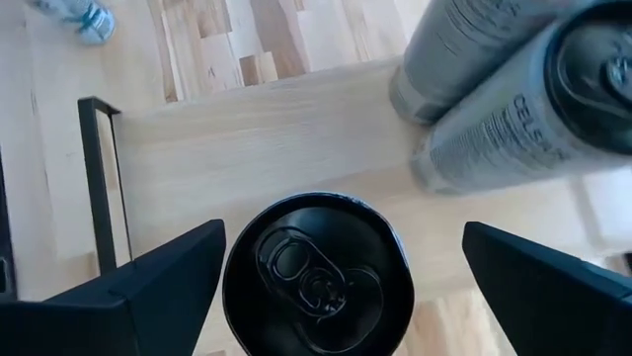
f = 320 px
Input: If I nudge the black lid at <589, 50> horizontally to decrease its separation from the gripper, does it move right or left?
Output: left
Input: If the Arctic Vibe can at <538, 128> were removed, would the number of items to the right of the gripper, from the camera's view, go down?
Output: yes
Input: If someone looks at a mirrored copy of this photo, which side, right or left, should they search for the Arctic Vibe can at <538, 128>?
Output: left
